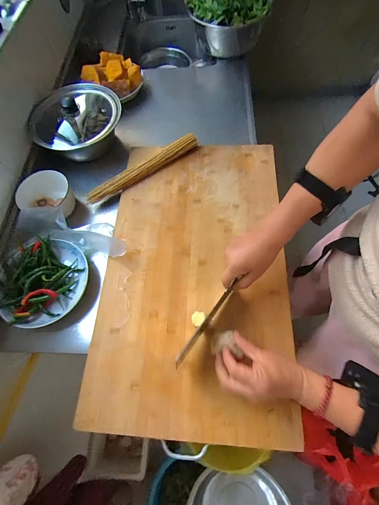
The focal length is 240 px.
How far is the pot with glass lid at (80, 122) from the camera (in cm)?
65.3
